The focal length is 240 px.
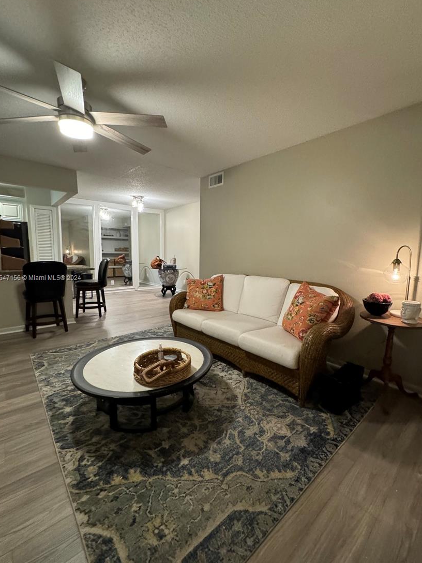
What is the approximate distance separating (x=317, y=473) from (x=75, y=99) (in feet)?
8.85

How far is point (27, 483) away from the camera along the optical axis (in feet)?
4.37

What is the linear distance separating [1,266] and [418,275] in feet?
16.6

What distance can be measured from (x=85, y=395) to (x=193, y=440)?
113cm

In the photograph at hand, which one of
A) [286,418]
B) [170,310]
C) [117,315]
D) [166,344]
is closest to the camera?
[286,418]

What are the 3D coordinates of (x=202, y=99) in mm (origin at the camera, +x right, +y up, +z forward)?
(-68, 1518, 1995)

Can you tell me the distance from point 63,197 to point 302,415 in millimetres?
4898

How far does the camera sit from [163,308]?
5.13 metres

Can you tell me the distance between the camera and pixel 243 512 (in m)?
1.15

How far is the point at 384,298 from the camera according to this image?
6.38 ft

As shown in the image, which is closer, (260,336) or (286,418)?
(286,418)

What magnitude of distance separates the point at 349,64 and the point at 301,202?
4.41 feet

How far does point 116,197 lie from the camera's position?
608 cm

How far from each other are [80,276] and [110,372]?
15.2 ft

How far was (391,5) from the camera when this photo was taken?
117cm

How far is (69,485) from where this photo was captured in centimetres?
131

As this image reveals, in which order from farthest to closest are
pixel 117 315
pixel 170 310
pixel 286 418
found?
pixel 117 315 → pixel 170 310 → pixel 286 418

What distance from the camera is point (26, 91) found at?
6.50 ft

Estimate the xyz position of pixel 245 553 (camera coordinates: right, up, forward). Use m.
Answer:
(0.14, -1.10, 1.00)

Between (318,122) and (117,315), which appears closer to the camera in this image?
(318,122)

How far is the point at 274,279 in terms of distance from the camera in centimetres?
290

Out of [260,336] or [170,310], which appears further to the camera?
[170,310]

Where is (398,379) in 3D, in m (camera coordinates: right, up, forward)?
(1.60, -0.83, 2.03)
